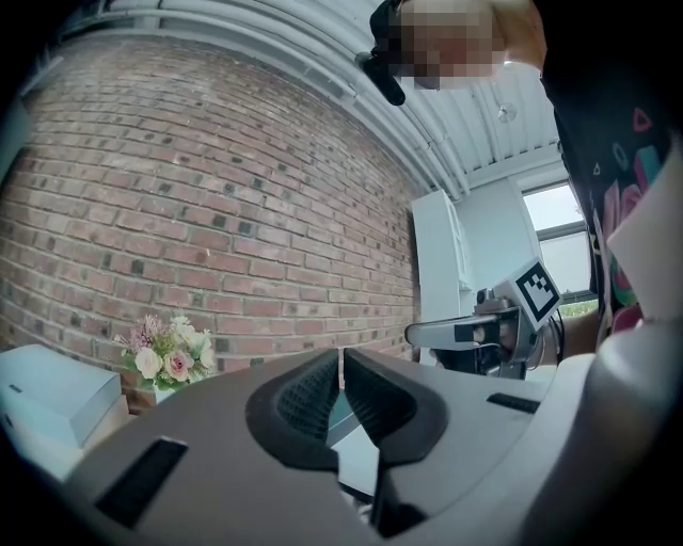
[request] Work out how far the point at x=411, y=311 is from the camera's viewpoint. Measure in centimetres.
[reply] 107.0
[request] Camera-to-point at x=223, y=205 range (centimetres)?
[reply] 42.4
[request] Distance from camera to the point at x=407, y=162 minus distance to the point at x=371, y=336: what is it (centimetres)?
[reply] 73.9
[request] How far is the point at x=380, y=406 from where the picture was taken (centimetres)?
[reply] 6.6
